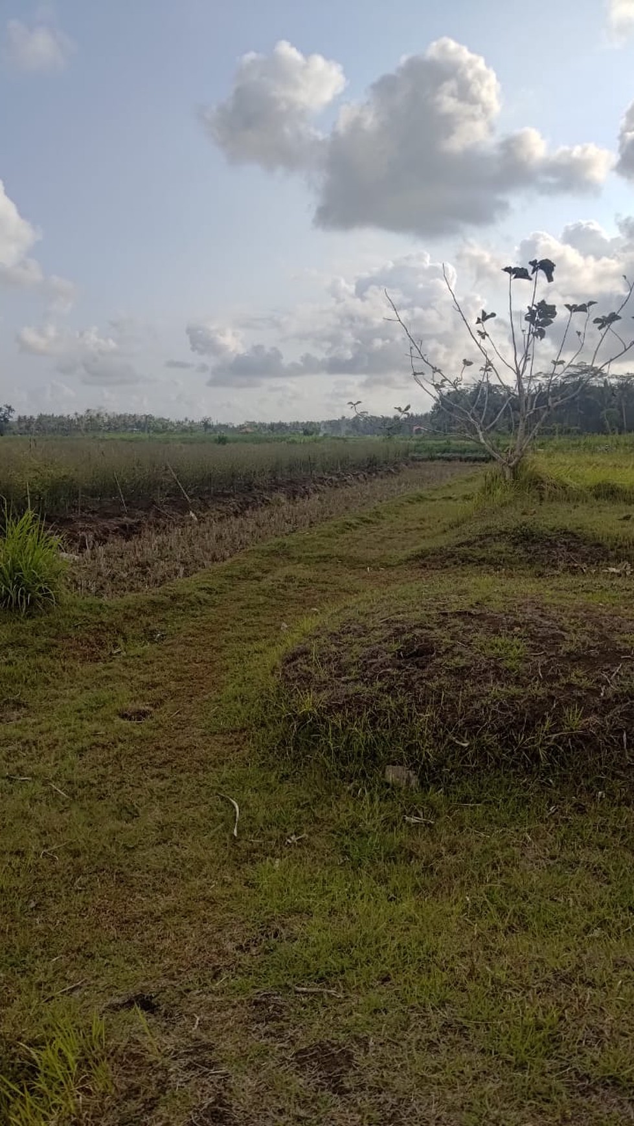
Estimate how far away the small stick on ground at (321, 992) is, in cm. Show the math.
Opposite edges: (293, 989), (343, 994)
Real span ≈ 14.0 cm
Span in pixels = √((343 − 293)² + (994 − 989)²) = 50 px
Focal length ≈ 680 px
Depth = focal length × real span / span in pixels = 680 × 14.0 / 50 = 190.4 cm
